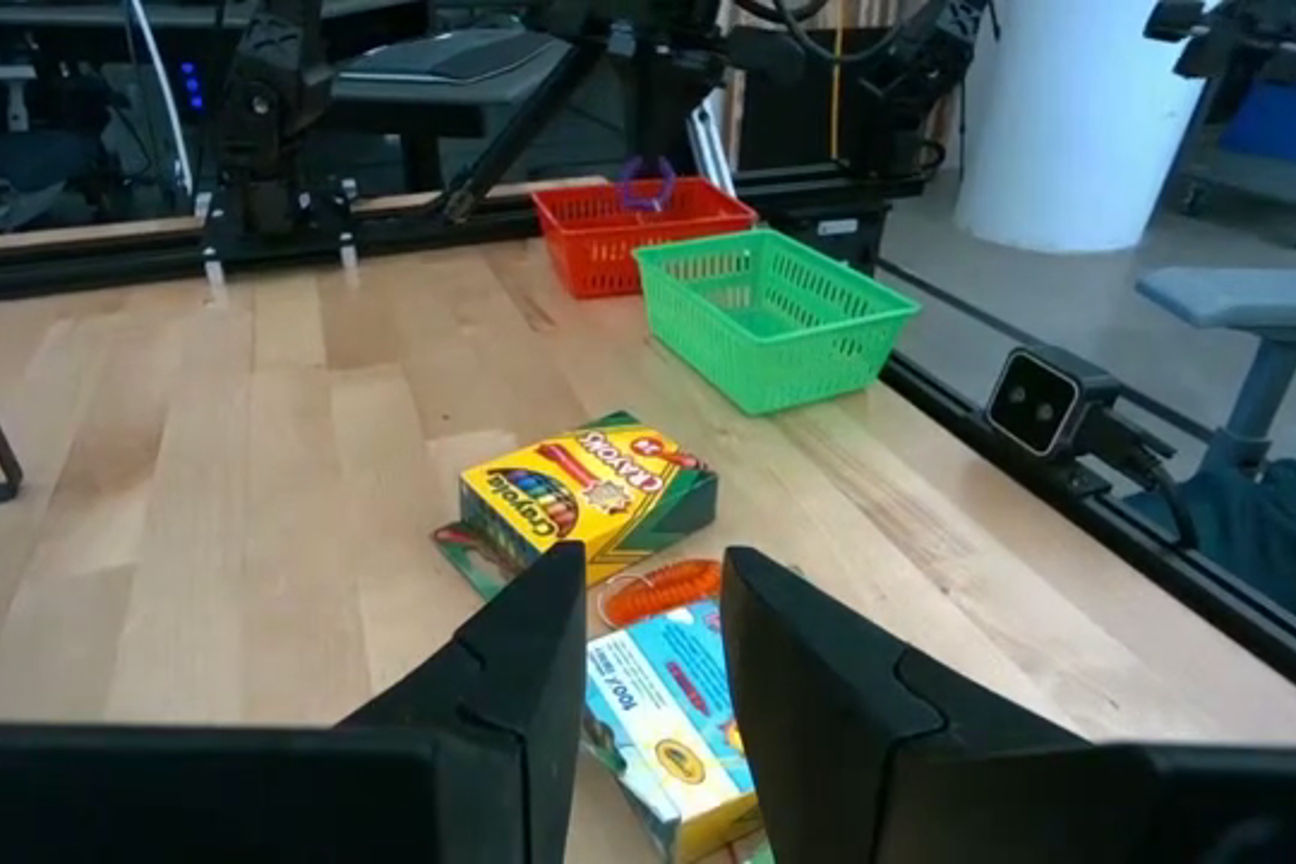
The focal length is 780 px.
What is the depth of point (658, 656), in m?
0.261
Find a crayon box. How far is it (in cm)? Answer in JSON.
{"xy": [606, 488], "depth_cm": 35.2}
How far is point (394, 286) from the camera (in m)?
0.624
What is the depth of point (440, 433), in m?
0.448
